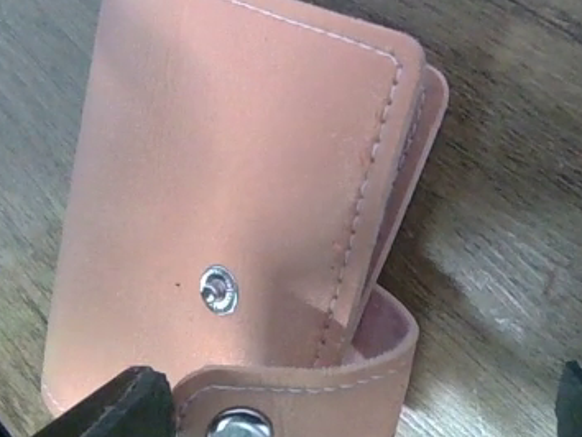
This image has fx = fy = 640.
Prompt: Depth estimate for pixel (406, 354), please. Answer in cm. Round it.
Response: 11 cm

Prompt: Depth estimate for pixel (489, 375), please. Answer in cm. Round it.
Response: 11 cm

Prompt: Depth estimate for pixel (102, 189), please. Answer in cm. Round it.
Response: 14 cm

